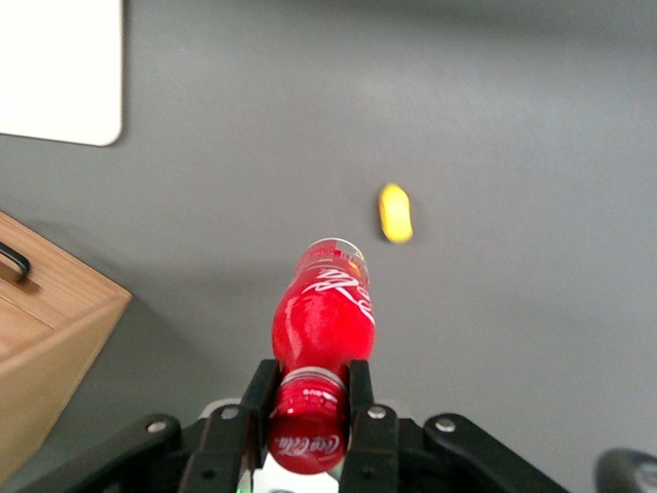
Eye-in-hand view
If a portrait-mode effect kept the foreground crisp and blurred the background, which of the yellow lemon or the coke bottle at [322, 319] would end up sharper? the coke bottle
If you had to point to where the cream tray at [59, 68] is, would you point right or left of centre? left
